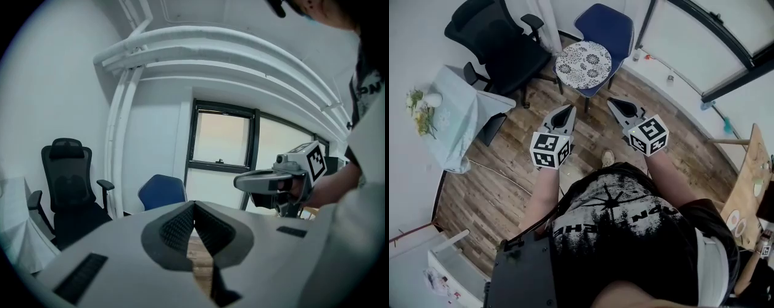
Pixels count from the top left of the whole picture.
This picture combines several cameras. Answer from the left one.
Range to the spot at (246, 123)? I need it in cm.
approx. 102.0 centimeters

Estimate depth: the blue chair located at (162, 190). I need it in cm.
approx. 67.1 centimeters

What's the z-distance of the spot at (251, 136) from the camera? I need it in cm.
approx. 97.4 centimeters

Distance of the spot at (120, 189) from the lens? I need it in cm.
approx. 73.9 centimeters

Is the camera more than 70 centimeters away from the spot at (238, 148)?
yes

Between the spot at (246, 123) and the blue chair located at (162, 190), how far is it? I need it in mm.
approx. 1155 millimeters

